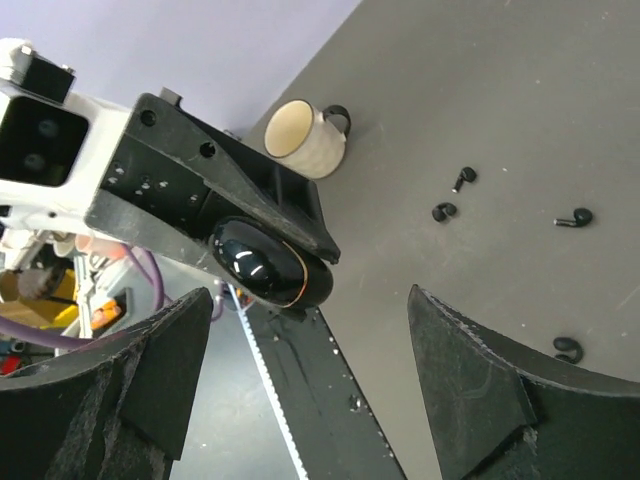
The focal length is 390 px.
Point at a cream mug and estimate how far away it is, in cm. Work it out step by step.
Position in the image: (303, 142)
Edges: (267, 127), (345, 147)
Apparent size = √((345 − 267)² + (147 − 127)²) = 81 px
True size ≈ 11.7 cm
Distance from the camera = focal length × true size ÷ apparent size = 390 × 11.7 ÷ 81 = 56.3 cm
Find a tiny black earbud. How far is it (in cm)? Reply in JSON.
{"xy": [467, 174], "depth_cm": 44.8}
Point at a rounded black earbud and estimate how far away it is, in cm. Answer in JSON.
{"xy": [583, 215], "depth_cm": 36.7}
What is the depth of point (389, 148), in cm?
53.3
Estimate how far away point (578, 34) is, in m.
0.421
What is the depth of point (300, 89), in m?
0.680
